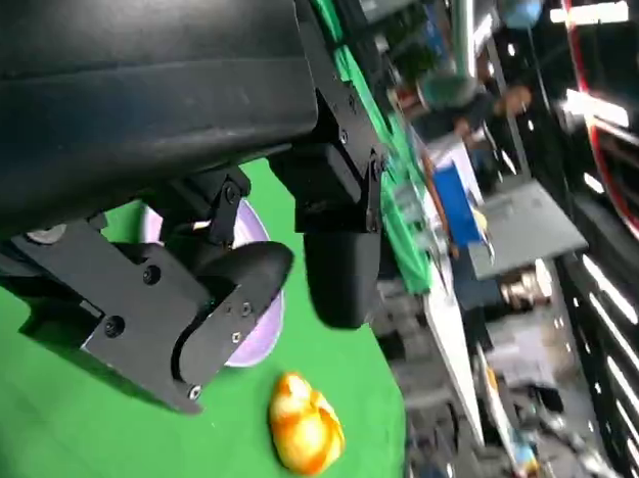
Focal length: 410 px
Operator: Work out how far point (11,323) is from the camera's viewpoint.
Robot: 22.3 centimeters from the camera.
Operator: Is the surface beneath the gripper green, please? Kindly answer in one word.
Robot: Yes
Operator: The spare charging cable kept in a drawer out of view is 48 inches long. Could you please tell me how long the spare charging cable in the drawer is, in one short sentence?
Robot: The spare charging cable is 48 inches long.
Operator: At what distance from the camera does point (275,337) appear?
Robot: Roughly 42.8 centimeters from the viewpoint.
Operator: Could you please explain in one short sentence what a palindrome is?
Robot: A palindrome is a word or phrase that reads the same forwards and backwards.
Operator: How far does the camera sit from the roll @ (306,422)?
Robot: It's about 39.7 centimeters away.
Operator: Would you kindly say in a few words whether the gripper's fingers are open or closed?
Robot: They are open
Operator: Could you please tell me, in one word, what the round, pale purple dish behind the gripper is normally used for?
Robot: Serving
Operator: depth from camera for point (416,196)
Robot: Point (416,196) sits about 111.7 centimeters away.
